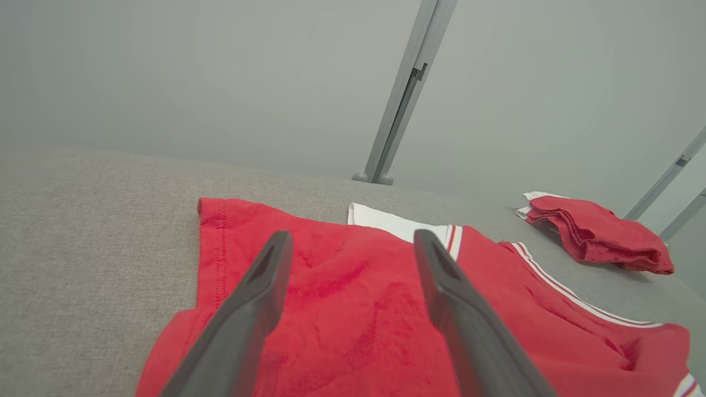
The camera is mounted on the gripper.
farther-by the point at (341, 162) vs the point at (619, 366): 52.3 centimetres
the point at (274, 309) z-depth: 8.1 centimetres
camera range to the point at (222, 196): 31.3 centimetres
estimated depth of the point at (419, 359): 17.1 centimetres
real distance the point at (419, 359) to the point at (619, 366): 17.6 centimetres
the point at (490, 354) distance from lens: 6.1 centimetres
